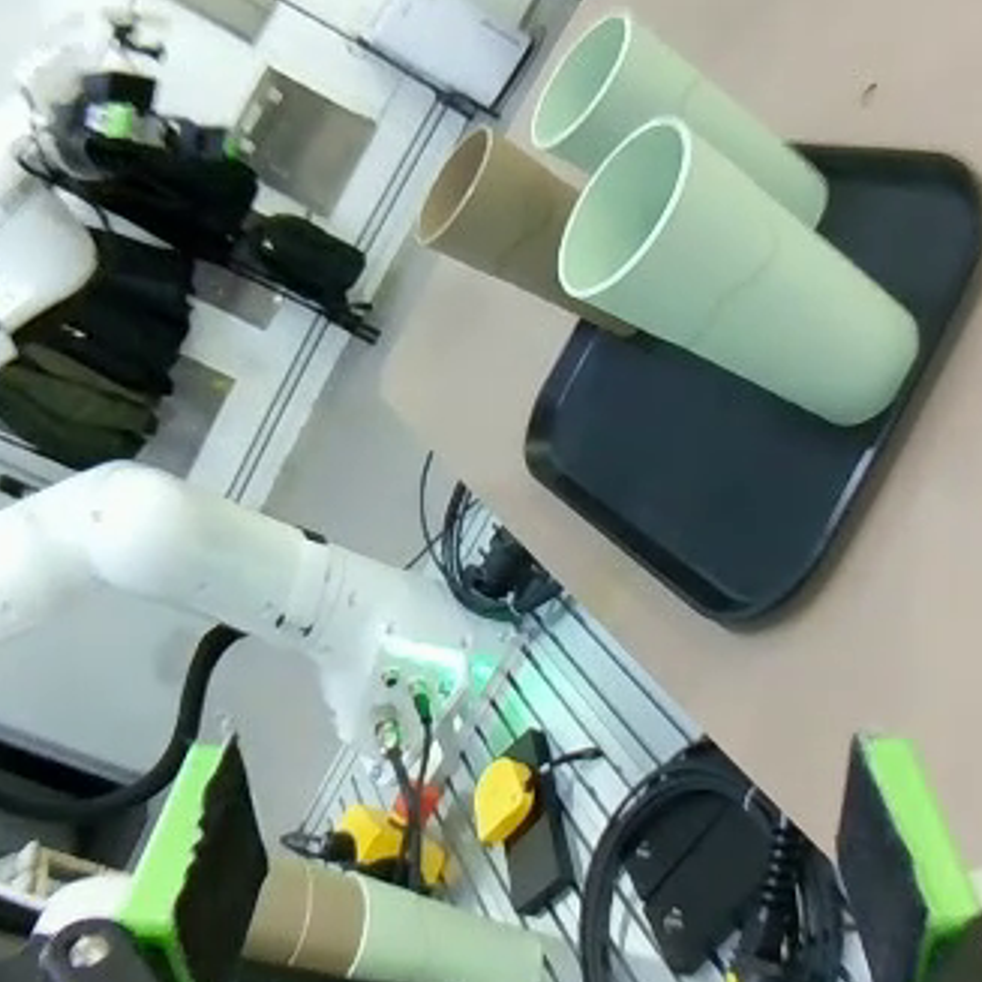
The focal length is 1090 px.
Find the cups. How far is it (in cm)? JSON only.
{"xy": [743, 277], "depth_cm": 43.7}
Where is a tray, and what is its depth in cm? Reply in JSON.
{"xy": [761, 491], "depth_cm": 55.6}
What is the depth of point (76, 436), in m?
3.83
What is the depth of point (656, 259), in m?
0.42
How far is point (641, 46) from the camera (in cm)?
53.0
